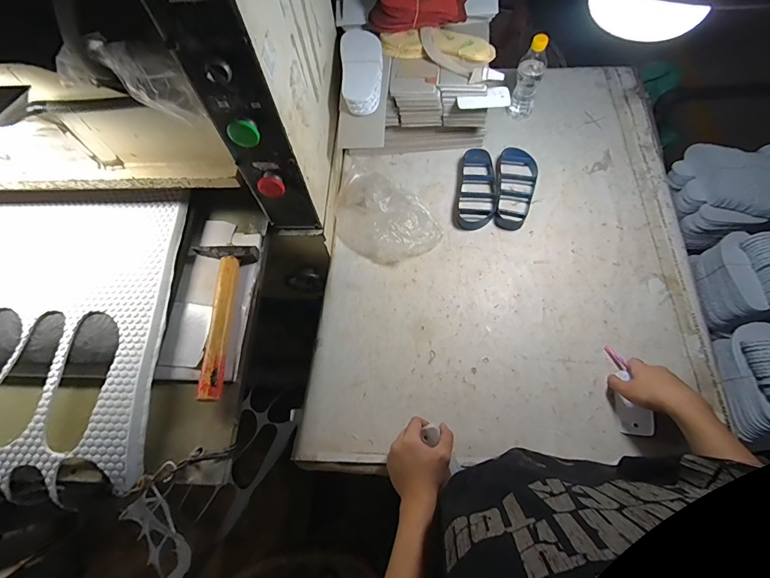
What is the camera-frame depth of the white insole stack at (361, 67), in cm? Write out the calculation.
Edge pixels: (360, 28), (362, 116)
Actual span across the line of sight ≈ 18.0 cm
Span in pixels = √((362 − 360)² + (116 − 28)²) = 88 px
Focal length ≈ 380 px
Depth = focal length × actual span ÷ span in pixels = 380 × 18.0 ÷ 88 = 77.7 cm
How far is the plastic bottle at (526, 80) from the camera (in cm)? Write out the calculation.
Edge pixels: (544, 32), (514, 118)
Actual span across the line of sight ≈ 21.1 cm
Span in pixels = √((544 − 514)² + (118 − 32)²) = 91 px
Depth = focal length × actual span ÷ span in pixels = 380 × 21.1 ÷ 91 = 88.1 cm
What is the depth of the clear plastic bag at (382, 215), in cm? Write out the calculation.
Edge pixels: (343, 182), (437, 244)
Actual span across the line of sight ≈ 24.6 cm
Span in pixels = √((437 − 343)² + (244 − 182)²) = 113 px
Depth = focal length × actual span ÷ span in pixels = 380 × 24.6 ÷ 113 = 82.7 cm
